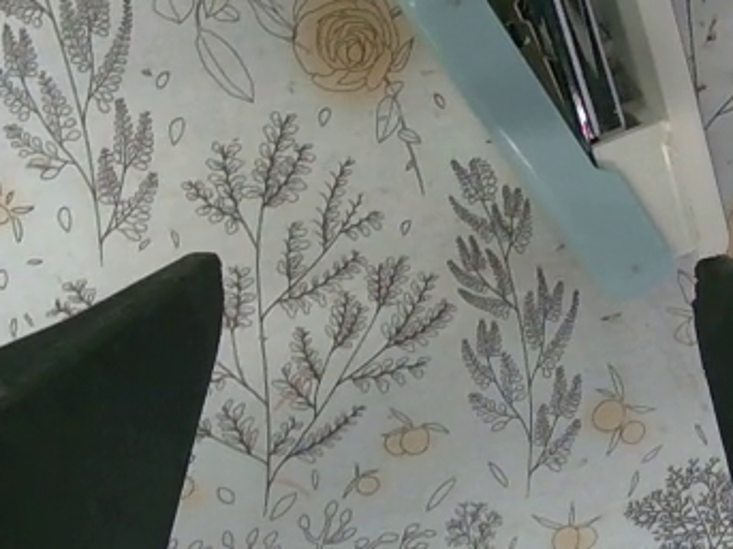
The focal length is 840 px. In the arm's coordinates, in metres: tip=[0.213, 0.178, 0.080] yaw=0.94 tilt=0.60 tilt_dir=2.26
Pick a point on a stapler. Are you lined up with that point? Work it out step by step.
Stapler: at (554, 35)
Spot straight below the gripper: (412, 159)
Gap right in the picture ≈ 0.032 m
Gap up in the picture ≈ 0.034 m
Picture right, in the arm's axes = (cos(yaw), sin(yaw)) = (cos(0.94), sin(0.94)) = (0.590, 0.808)
Picture up, in the arm's axes = (-sin(yaw), cos(yaw)) = (-0.808, 0.590)
Move = gap right × picture right + gap up × picture up = 0.032 × (0.590, 0.808) + 0.034 × (-0.808, 0.590) = (-0.009, 0.046) m
Target = tip + move = (0.213, 0.178) + (-0.009, 0.046) = (0.204, 0.224) m
Distance to move = √((-0.009)² + 0.046²) = 0.047 m
Lined up (within 0.02 m)? 0.047 ≥ 0.02, so no
